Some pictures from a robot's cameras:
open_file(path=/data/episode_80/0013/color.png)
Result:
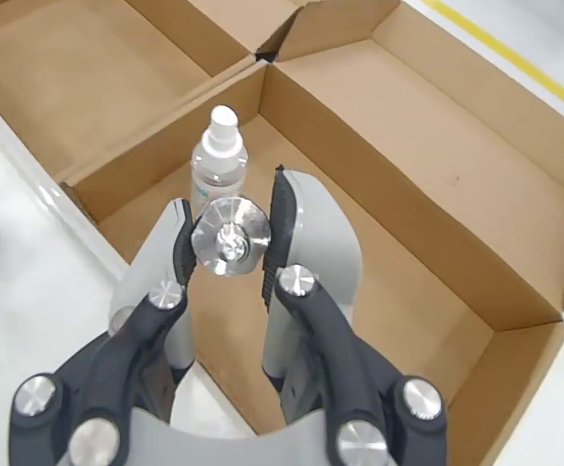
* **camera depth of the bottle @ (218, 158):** 22.1 cm.
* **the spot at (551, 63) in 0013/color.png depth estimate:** 155.0 cm.
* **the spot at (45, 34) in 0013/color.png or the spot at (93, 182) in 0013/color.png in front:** The spot at (93, 182) in 0013/color.png.
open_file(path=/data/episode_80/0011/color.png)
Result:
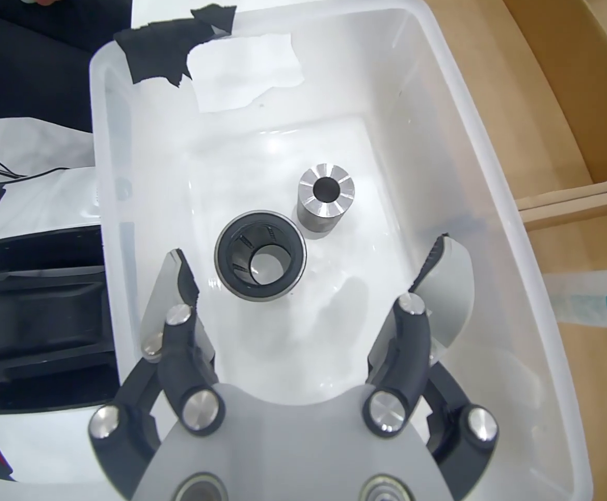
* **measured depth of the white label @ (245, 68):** 15.3 cm.
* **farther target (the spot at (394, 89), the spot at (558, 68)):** The spot at (558, 68).
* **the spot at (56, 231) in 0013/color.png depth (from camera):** 29.4 cm.
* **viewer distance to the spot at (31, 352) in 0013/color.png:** 26.1 cm.
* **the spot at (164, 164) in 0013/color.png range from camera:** 31.4 cm.
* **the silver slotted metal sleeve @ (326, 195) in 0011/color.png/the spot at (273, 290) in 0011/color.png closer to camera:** The spot at (273, 290) in 0011/color.png.
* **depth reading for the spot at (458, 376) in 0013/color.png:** 31.6 cm.
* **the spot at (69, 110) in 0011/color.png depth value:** 43.3 cm.
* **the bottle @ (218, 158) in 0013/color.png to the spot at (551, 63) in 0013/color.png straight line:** 193.2 cm.
